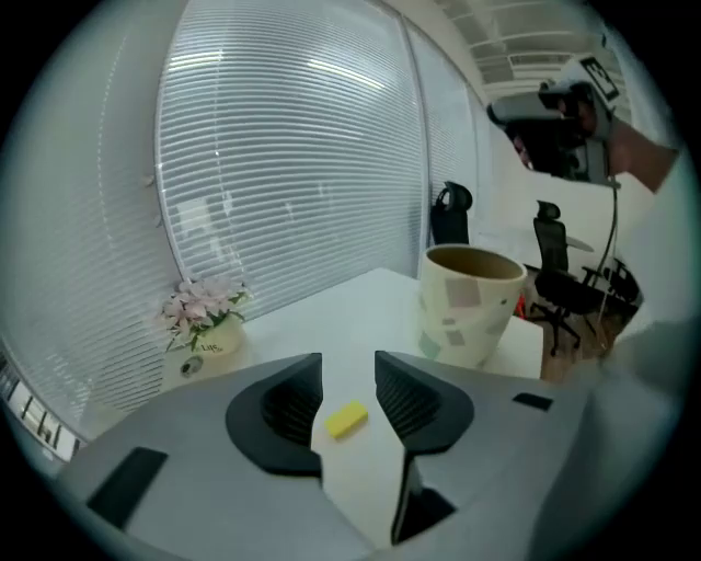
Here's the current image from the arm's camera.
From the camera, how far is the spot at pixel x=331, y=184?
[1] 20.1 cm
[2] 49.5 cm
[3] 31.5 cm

2

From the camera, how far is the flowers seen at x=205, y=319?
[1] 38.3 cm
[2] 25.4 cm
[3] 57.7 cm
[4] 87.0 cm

2

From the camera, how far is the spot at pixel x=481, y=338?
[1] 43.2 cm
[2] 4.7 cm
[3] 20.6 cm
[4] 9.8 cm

3

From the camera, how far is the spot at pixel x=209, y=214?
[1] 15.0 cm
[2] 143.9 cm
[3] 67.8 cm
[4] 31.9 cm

4

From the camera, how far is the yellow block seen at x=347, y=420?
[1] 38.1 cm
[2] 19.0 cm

2

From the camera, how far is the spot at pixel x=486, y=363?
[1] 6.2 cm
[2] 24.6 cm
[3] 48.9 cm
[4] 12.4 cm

2

